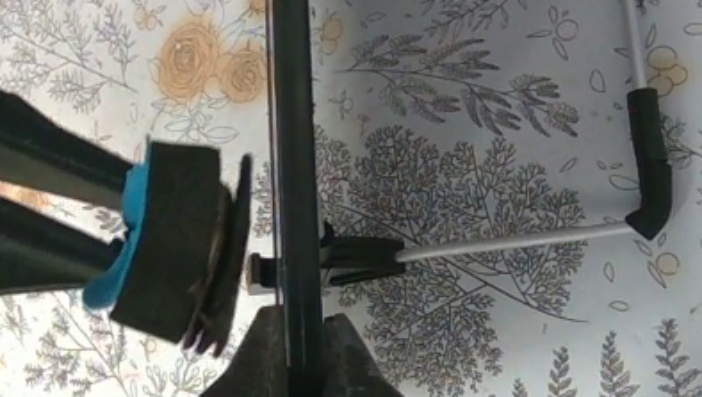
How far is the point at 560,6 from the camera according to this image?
298 mm

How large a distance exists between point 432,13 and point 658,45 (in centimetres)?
9.1

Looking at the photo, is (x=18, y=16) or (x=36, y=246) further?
(x=18, y=16)

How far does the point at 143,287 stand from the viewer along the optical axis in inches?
5.22

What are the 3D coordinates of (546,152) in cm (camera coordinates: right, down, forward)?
(7.2, -1.7, 29.3)

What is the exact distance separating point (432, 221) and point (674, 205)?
90 millimetres

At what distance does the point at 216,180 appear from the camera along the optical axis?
5.47 inches

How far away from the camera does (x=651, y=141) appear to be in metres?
0.270

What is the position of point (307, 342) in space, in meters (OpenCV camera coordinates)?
(-0.007, 0.022, 0.118)

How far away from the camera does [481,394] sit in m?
0.292

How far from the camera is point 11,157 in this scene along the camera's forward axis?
5.98 inches

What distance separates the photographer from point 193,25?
1.297ft

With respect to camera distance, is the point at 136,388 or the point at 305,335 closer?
the point at 305,335

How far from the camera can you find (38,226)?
0.496 ft

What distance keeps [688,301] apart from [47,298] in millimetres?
332

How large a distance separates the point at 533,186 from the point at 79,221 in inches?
9.95

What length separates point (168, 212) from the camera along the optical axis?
0.135 meters

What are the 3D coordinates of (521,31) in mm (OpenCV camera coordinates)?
(65, -64, 305)

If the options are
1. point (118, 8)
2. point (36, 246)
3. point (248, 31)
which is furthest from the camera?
point (118, 8)

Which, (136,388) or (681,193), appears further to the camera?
(136,388)

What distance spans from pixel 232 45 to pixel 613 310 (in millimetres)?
217

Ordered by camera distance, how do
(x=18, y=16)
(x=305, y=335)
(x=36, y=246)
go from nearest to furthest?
(x=305, y=335)
(x=36, y=246)
(x=18, y=16)
